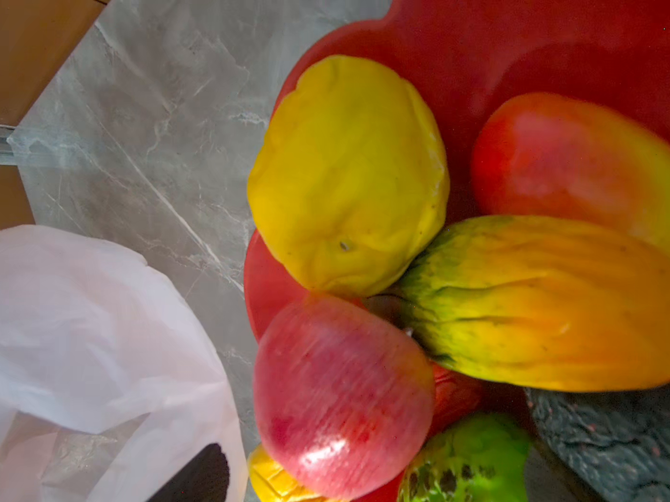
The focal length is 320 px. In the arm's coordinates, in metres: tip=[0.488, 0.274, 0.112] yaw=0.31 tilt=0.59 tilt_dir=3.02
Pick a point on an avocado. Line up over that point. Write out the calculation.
Avocado: at (627, 446)
Spot straight below the gripper: (376, 460)
Gap right in the picture: about 0.064 m
Gap up in the picture: about 0.001 m
Picture right, in the arm's axes = (cos(yaw), sin(yaw)) = (cos(0.31), sin(0.31)) = (0.952, 0.305)
Picture up, in the arm's axes = (-sin(yaw), cos(yaw)) = (-0.305, 0.952)
Move = gap right * picture right + gap up * picture up = 0.064 * (0.952, 0.305) + 0.001 * (-0.305, 0.952) = (0.061, 0.020) m
New position = tip + move = (0.488, 0.274) + (0.061, 0.020) = (0.549, 0.294) m
Distance to move = sqrt(0.061^2 + 0.020^2) = 0.064 m
Already lined up (within 0.02 m)? 0.064 >= 0.02, so no
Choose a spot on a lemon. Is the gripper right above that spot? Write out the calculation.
Lemon: at (349, 173)
Spot straight below the gripper: (376, 460)
Gap right in the picture: about -0.013 m
Gap up in the picture: about 0.077 m
Picture right, in the arm's axes = (cos(yaw), sin(yaw)) = (cos(0.31), sin(0.31)) = (0.952, 0.305)
Picture up, in the arm's axes = (-sin(yaw), cos(yaw)) = (-0.305, 0.952)
Move = gap right * picture right + gap up * picture up = -0.013 * (0.952, 0.305) + 0.077 * (-0.305, 0.952) = (-0.036, 0.069) m
New position = tip + move = (0.488, 0.274) + (-0.036, 0.069) = (0.452, 0.343) m
Distance to move = sqrt((-0.036)^2 + 0.069^2) = 0.078 m
Lined up (within 0.02 m)? 0.078 >= 0.02, so no
